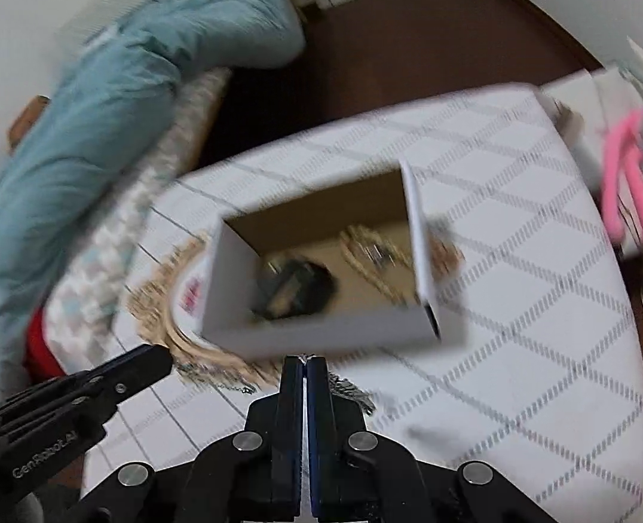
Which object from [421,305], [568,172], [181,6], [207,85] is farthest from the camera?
[181,6]

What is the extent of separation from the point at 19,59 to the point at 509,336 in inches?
113.80

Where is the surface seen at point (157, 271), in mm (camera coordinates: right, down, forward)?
(-219, 13, 459)

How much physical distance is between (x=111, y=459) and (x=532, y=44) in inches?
63.78

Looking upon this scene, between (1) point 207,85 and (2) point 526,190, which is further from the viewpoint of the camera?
(1) point 207,85

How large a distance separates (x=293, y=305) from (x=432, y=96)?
1046mm

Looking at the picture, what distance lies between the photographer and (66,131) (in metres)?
0.503

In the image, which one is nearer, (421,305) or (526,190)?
(421,305)

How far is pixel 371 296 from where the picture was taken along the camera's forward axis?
12.17 inches

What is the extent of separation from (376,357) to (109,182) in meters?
0.566

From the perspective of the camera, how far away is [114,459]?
330 millimetres

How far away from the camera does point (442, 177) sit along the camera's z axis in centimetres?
34.4

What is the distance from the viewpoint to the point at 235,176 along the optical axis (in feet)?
1.605

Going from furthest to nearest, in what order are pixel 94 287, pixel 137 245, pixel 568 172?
pixel 137 245 > pixel 94 287 > pixel 568 172

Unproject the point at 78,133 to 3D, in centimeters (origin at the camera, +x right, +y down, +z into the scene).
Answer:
(-41.3, -22.5, 50.6)

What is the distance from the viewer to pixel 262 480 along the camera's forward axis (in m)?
0.070

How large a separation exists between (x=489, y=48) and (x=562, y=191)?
117.3 centimetres

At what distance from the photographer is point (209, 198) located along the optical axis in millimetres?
489

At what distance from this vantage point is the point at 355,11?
170.2cm

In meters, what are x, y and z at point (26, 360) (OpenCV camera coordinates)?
(-0.500, 0.165, 0.462)

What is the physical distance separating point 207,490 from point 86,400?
9.9 centimetres

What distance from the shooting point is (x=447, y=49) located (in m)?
1.186

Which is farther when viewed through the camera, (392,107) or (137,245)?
(392,107)
